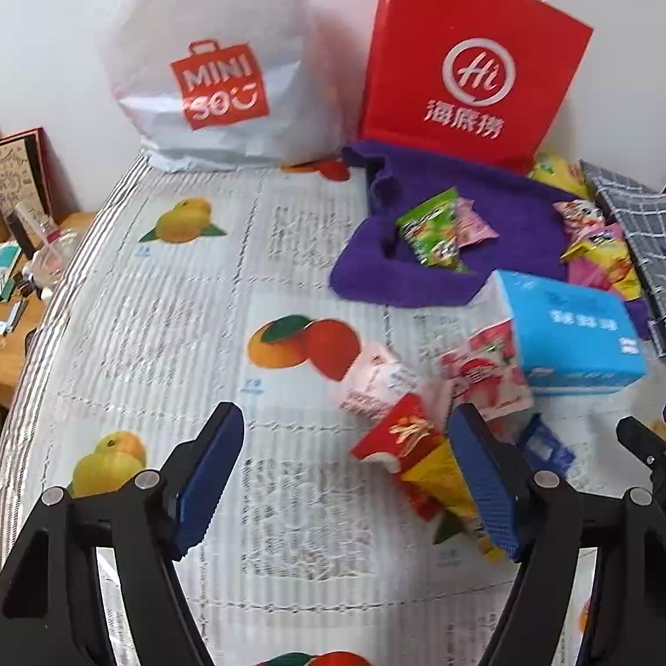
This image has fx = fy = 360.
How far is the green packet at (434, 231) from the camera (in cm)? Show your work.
True size ≈ 4.9 cm
Opposite edges: (401, 235), (457, 229)
Apparent size = √((457 - 401)² + (235 - 229)²) = 56 px
Depth = focal length · true size / apparent size = 360 · 4.9 / 56 = 31.5 cm
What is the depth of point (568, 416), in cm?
25.3
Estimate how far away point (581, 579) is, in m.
0.168
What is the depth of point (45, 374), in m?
0.203
